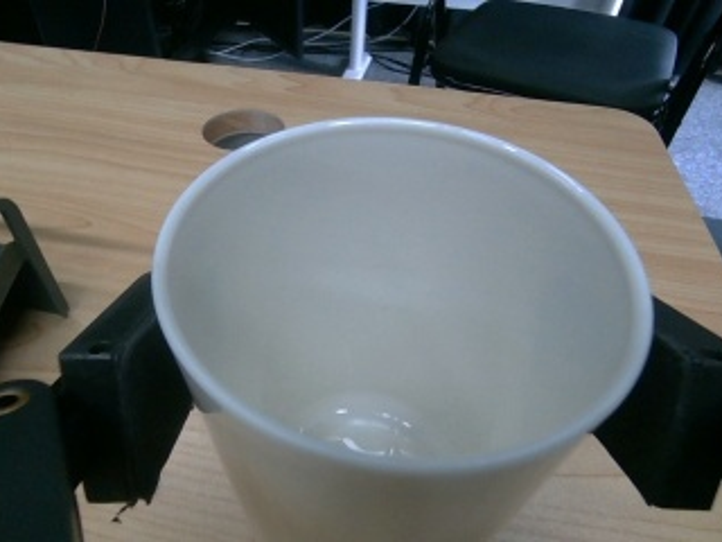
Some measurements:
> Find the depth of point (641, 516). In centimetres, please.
The depth is 15.0 centimetres.
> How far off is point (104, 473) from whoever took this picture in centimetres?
About 6.7 centimetres from the camera.
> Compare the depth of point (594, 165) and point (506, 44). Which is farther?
Point (506, 44), by depth.
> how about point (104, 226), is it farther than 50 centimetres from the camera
no
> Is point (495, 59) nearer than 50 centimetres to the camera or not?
no
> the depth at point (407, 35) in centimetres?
Estimated at 189.8 centimetres.
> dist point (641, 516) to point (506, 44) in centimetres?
Around 86.1 centimetres, point to point.
